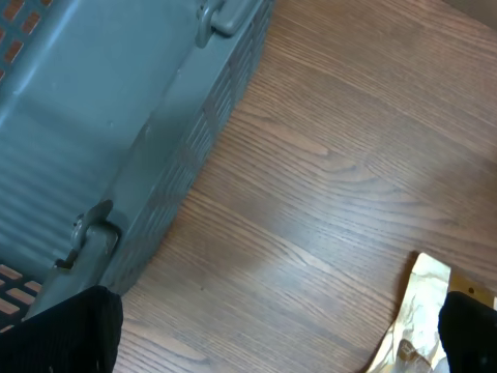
The grey basket near 68,135 lies roughly 39.7 centimetres from the fingertips.
